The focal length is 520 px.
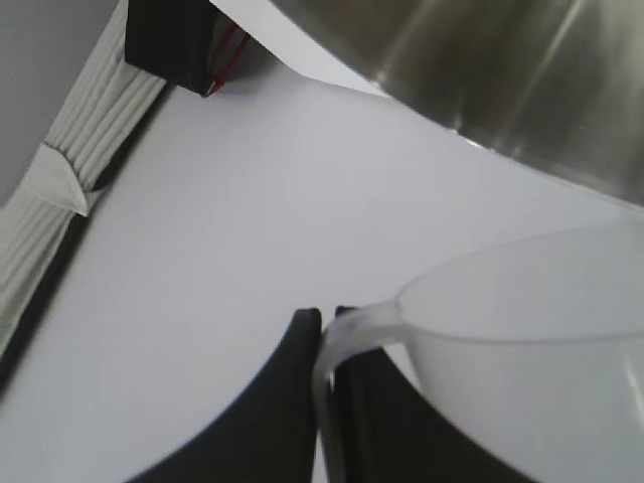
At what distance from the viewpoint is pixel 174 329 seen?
2.143 feet

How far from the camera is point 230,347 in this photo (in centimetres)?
57.7

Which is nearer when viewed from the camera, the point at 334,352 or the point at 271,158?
the point at 334,352

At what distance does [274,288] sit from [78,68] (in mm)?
690

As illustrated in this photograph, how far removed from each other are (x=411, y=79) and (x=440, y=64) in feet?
0.04

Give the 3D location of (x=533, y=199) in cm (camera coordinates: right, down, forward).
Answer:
(16.1, -2.2, 40.8)

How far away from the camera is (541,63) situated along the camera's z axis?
21.0cm

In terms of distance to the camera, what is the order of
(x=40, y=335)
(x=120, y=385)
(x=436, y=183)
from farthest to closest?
(x=40, y=335), (x=120, y=385), (x=436, y=183)

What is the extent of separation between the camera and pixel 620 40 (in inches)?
7.51

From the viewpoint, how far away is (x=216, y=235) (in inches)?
26.34

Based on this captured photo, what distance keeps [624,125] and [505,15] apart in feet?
0.22

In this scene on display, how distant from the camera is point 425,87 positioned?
0.23 metres

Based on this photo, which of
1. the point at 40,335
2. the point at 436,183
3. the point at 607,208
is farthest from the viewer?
the point at 40,335

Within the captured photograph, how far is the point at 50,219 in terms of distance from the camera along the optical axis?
3.161ft

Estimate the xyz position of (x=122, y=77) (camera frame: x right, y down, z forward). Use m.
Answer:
(-0.369, -0.270, 0.937)

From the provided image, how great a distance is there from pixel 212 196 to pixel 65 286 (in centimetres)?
35.7

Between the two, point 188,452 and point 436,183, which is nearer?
point 188,452

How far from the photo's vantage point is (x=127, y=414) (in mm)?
649

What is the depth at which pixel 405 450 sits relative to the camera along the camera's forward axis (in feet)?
0.22

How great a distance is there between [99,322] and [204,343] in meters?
0.25

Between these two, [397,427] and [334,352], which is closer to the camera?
[397,427]

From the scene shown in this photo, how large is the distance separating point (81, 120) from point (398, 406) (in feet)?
3.40

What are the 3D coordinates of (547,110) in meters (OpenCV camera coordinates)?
(0.087, -0.047, 0.207)
